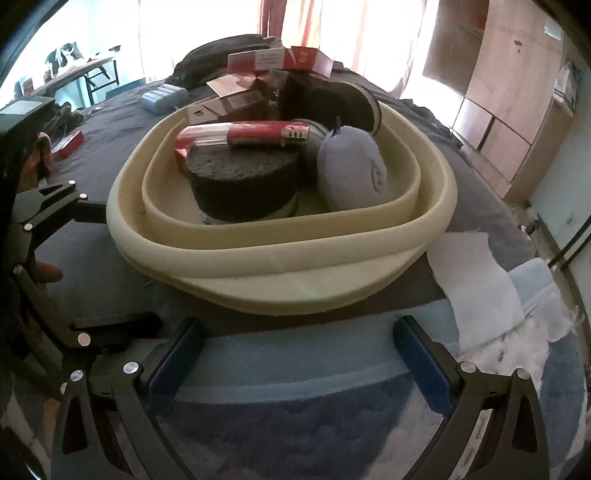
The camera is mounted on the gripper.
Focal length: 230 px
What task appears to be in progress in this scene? A gripper appears to be positioned to handle the nested basins or the assorted items inside them.
how far between the blue patterned quilt at (296, 409) and the spot at (229, 260) about 75 mm
Need the closer of the blue patterned quilt at (296, 409) and the spot at (355, 314) to the camera. the blue patterned quilt at (296, 409)
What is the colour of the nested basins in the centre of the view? Pale cream yellow
How far off is the spot at (244, 137) from whoever took this picture? about 121 mm
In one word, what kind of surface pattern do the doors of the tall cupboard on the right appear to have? Woodgrain
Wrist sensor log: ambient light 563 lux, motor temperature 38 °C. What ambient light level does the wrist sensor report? The wrist sensor reports an ambient light level of 563 lux.
